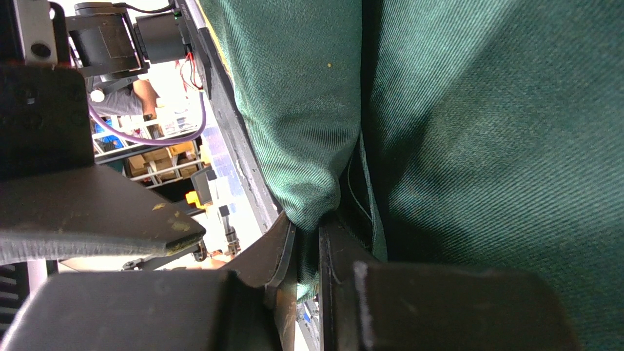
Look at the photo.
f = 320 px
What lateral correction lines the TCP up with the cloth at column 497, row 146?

right: 0.043 meters

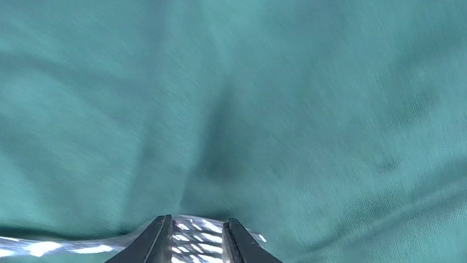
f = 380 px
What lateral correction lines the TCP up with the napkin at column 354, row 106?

right: 0.068 meters

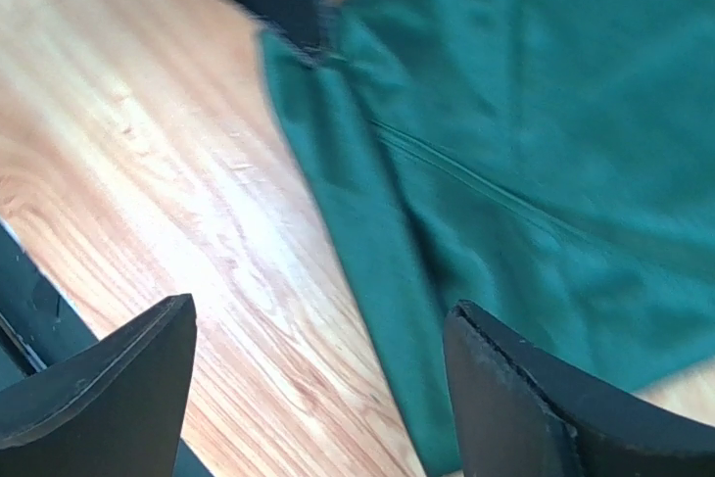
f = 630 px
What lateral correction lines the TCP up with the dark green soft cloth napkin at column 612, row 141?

right: 0.132 meters

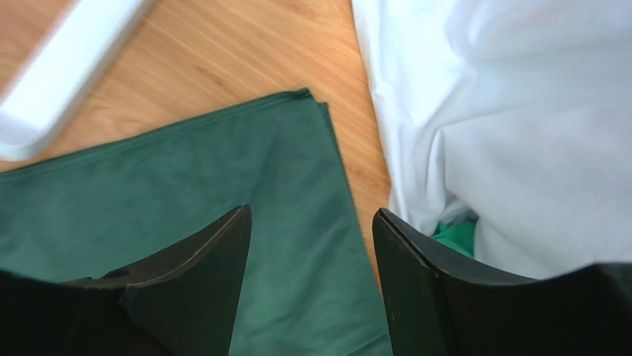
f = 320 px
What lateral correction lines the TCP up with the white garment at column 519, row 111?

right: 0.171 meters

